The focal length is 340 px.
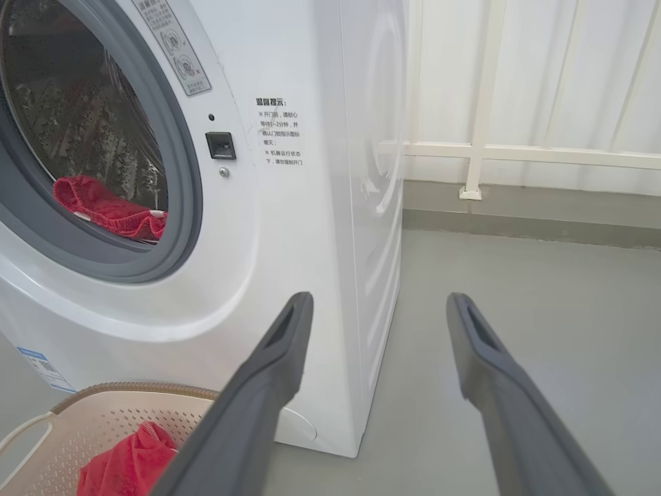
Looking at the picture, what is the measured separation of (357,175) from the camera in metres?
0.303

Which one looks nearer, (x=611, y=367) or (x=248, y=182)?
(x=248, y=182)

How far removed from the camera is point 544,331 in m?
0.608

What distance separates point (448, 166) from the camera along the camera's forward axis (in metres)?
0.956

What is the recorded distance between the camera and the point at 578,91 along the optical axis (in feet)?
2.507

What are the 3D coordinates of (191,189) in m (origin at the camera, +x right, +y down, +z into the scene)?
(-0.119, -0.050, 0.304)

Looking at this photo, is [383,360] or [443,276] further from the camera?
[443,276]

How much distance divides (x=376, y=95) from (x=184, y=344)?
0.349 m

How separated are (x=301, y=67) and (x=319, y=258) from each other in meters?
0.140

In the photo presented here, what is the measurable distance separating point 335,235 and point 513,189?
0.908 metres

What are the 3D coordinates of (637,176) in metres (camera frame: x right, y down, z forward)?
(0.870, -0.203, 0.850)

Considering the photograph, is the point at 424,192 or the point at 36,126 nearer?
the point at 36,126

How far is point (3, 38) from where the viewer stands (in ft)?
1.171

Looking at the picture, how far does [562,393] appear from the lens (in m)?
0.501

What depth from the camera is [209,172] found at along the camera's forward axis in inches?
11.41

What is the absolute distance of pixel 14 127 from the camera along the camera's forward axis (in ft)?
1.350

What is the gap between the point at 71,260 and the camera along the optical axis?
0.417 metres

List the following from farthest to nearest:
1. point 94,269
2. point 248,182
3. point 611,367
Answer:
point 611,367 > point 94,269 > point 248,182

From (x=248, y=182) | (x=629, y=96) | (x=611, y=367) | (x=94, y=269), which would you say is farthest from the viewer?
(x=629, y=96)

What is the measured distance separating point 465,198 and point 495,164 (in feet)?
0.476

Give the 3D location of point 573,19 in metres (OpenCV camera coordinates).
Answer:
(0.549, -0.520, 0.688)

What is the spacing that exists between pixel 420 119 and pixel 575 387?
0.709 metres

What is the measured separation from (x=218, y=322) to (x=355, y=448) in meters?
0.245
